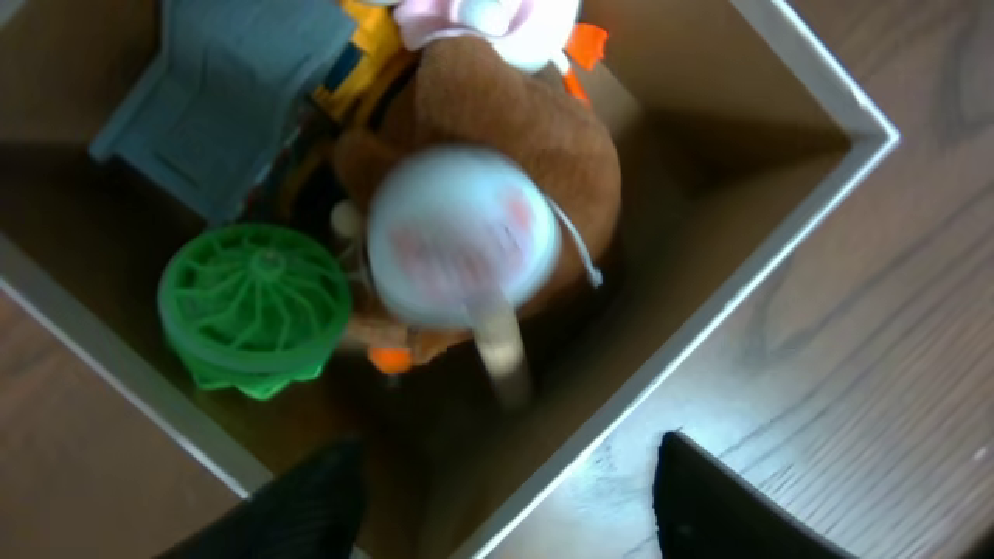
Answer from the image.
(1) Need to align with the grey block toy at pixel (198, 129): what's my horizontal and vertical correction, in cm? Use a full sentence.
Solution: In its own frame, the gripper should go toward the grey block toy at pixel (198, 129) by 9.2 cm left and 4.6 cm up.
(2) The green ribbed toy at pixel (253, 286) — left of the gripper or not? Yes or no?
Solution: yes
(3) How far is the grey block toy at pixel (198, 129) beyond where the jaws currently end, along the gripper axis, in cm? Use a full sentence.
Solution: Depth-wise, along the approach, the grey block toy at pixel (198, 129) lies in front of the fingers by 8.6 cm.
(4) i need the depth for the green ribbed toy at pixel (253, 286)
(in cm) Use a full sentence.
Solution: The green ribbed toy at pixel (253, 286) has a depth from the camera of 14.4 cm.
